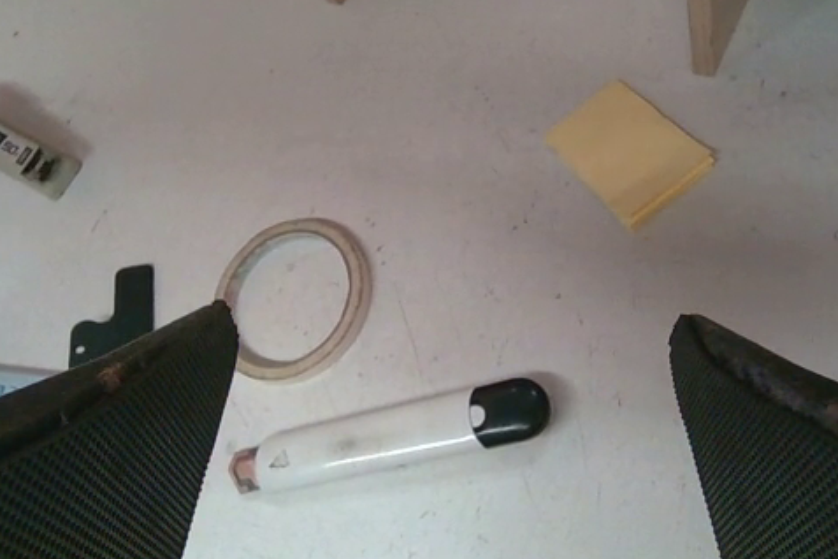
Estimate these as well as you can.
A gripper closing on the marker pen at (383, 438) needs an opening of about 2.8 cm.
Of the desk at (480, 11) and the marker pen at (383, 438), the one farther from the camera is the desk.
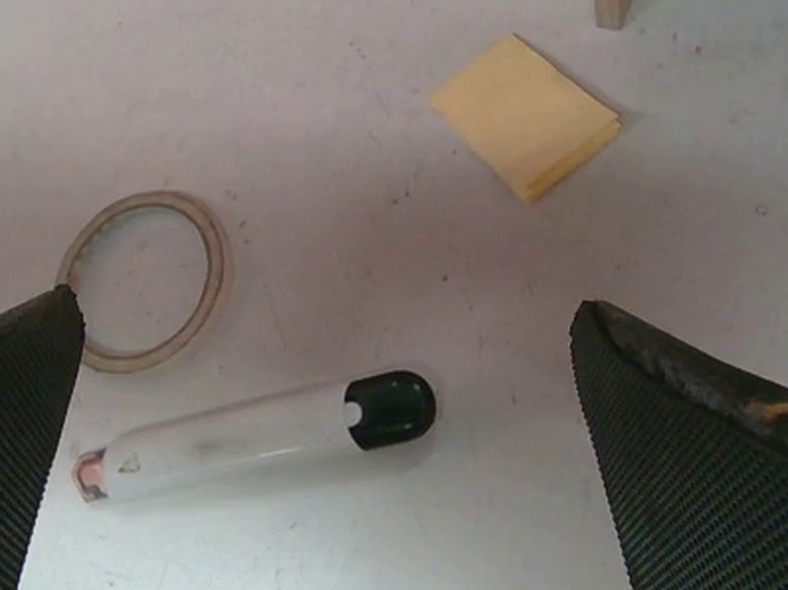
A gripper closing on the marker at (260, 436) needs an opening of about 2.6 cm.
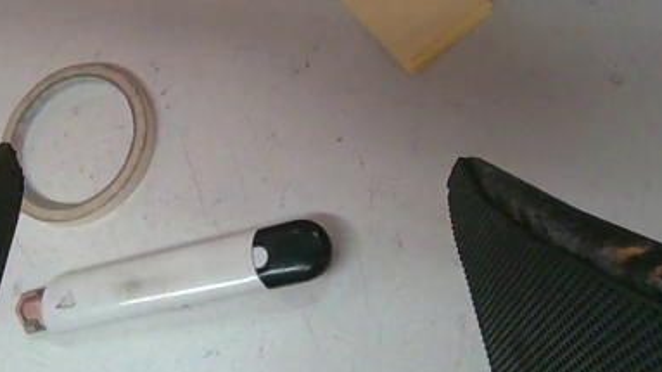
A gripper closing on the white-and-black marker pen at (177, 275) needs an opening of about 2.8 cm.
